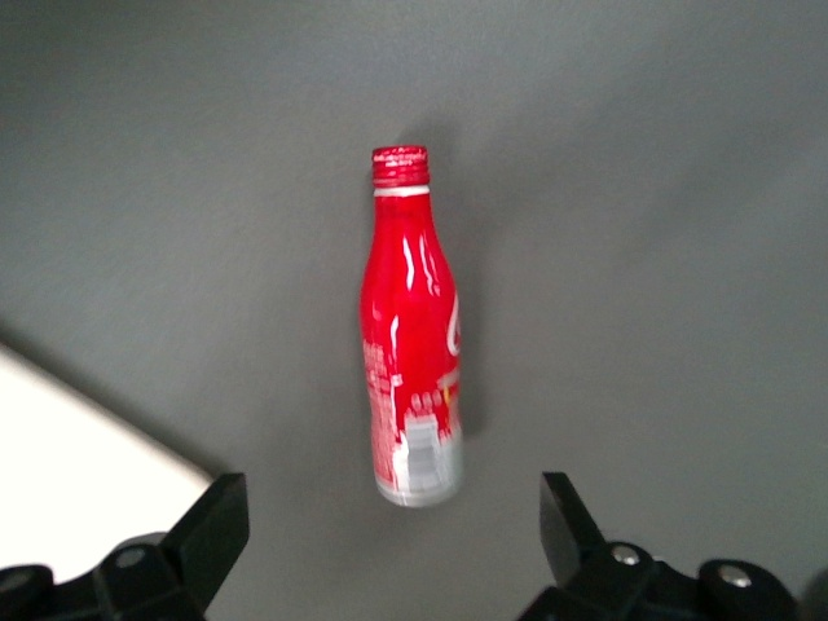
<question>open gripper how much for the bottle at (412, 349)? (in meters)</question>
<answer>roughly 0.049 m</answer>
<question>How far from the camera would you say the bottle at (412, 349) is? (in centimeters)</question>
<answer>I'd estimate 23.3 cm.</answer>
